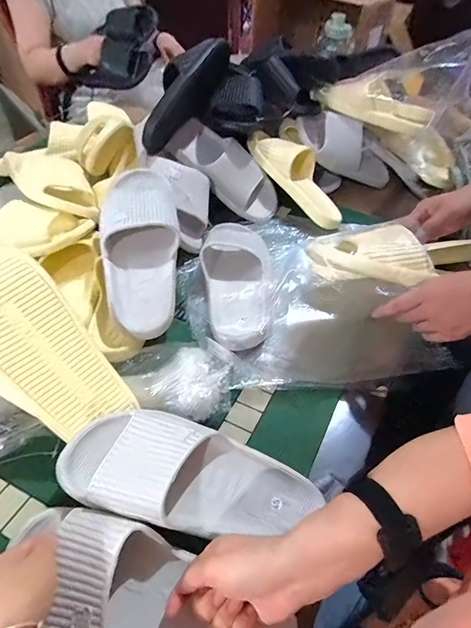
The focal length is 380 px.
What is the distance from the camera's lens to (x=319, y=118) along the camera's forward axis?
775 millimetres

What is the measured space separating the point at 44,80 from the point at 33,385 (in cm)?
126.5

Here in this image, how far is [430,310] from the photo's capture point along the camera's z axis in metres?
0.417

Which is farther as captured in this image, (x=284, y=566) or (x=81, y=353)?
(x=81, y=353)

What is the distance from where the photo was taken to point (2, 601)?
0.288 m

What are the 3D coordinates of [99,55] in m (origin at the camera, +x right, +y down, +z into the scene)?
(-0.381, -0.733, 1.162)

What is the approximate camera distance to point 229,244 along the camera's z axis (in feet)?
1.996

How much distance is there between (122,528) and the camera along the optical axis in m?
0.329

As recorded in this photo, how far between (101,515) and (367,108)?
819 millimetres

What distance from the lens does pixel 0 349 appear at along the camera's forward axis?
417mm

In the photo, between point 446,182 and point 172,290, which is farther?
point 446,182

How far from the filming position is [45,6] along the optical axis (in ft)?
4.029

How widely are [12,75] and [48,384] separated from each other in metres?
2.534

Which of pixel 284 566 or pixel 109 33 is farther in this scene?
pixel 109 33

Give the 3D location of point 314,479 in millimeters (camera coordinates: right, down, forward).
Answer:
(96, 199, 428)

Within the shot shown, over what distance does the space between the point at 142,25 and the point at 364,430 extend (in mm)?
1233

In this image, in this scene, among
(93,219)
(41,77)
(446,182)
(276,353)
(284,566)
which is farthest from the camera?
(41,77)

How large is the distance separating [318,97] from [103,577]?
35.09 inches

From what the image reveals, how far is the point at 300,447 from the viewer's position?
1.501 ft

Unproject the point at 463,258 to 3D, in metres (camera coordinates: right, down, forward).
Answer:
(0.343, -0.082, 0.537)

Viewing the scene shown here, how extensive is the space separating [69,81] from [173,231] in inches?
40.40

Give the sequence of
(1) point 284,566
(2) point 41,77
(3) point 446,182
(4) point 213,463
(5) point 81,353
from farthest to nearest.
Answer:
(2) point 41,77, (3) point 446,182, (5) point 81,353, (4) point 213,463, (1) point 284,566

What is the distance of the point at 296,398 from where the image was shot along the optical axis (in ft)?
1.639
